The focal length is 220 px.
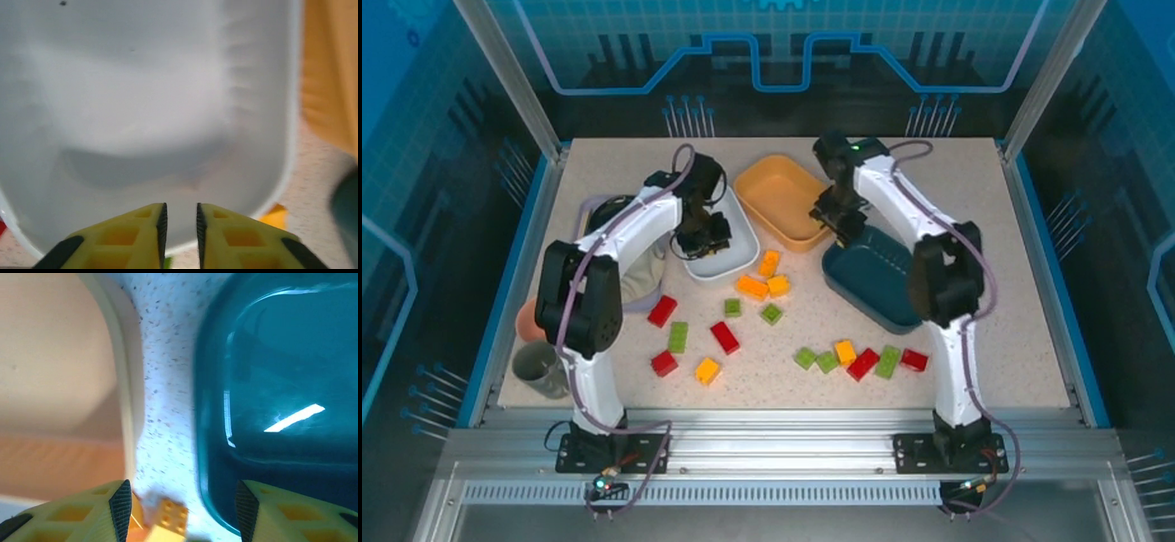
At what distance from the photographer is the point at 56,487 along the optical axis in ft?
0.565

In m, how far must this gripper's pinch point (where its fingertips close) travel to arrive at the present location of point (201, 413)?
0.087

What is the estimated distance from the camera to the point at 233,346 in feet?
0.493

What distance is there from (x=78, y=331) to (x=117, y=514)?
0.454 feet

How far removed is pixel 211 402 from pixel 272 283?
0.086 metres

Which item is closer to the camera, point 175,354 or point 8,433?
point 175,354

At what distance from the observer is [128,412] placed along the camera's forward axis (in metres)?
0.118

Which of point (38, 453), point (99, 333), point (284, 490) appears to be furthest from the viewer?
point (38, 453)

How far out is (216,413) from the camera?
0.568 feet

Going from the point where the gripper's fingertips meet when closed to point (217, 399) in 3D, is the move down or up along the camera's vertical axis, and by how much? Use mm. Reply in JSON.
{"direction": "up", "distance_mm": 43}

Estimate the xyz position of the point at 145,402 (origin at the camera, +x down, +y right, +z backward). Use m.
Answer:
(-0.006, -0.028, -0.182)

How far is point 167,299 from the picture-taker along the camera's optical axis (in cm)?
14.5

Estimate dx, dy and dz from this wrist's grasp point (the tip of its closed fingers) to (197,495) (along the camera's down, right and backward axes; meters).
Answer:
(0.052, 0.016, -0.127)

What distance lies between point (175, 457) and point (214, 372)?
0.088 m

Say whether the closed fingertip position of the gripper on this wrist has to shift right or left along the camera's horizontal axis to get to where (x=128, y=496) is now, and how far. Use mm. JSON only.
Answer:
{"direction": "left", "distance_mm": 23}

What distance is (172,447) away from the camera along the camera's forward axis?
198 mm

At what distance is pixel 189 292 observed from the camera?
0.141m

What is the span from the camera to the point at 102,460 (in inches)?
7.57

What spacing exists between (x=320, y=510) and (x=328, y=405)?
0.403 feet

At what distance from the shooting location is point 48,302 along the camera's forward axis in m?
0.156

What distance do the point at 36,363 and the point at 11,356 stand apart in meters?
0.020

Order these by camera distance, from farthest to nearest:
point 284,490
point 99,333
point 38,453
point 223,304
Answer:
point 38,453 > point 99,333 > point 223,304 > point 284,490

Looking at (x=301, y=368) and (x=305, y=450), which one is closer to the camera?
(x=301, y=368)

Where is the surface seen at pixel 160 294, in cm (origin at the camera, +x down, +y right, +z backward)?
(-7.6, -1.3, -14.4)

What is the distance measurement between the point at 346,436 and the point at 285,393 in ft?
0.203

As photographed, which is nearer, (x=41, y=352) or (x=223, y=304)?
(x=223, y=304)

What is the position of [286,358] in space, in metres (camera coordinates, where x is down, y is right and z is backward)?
(-0.035, 0.073, -0.149)
